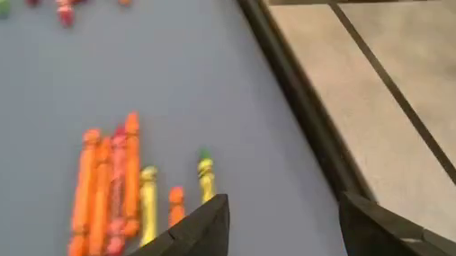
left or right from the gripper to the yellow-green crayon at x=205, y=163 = left
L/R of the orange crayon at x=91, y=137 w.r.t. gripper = left
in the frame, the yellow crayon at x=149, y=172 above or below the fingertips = above
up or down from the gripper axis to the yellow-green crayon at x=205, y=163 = down
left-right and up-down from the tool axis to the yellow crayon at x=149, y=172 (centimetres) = left by 8 / down by 2
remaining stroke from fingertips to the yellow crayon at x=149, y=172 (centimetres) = 9
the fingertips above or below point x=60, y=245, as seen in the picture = above
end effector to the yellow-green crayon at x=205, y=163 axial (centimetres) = 10
